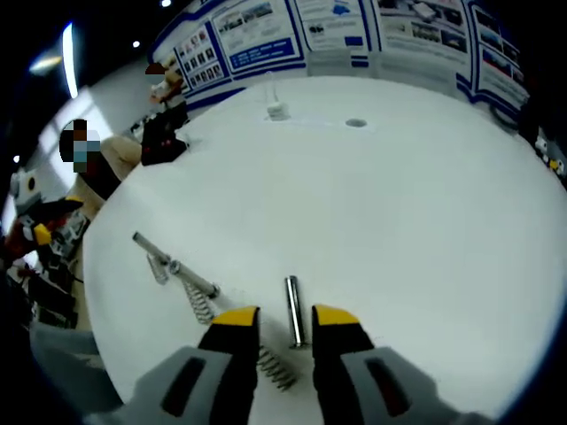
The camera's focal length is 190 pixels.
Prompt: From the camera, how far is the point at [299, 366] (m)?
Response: About 0.107 metres.

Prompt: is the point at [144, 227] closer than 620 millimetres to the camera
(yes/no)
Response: Yes.

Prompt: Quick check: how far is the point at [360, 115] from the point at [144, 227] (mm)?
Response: About 472 millimetres.

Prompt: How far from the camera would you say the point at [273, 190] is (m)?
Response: About 0.231 metres.

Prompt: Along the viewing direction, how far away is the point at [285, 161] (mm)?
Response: About 265 millimetres.

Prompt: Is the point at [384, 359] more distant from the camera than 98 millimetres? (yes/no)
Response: No.

